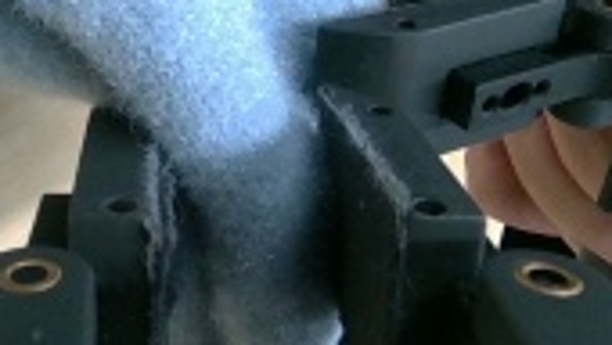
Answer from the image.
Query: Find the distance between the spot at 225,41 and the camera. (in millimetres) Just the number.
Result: 93
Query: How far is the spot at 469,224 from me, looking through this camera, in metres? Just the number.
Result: 0.073
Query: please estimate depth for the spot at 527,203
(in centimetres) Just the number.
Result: 20.2
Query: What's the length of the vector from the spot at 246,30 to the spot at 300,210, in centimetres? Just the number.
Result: 2.3
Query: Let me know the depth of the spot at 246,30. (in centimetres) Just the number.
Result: 9.5
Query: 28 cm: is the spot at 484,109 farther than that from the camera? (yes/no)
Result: no
